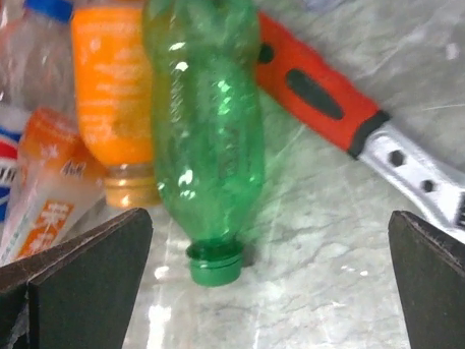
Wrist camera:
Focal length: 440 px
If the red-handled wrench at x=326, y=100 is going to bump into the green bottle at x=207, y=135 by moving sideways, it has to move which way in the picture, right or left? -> Left.
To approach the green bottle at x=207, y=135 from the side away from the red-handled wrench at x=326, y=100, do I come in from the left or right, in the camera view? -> Left.
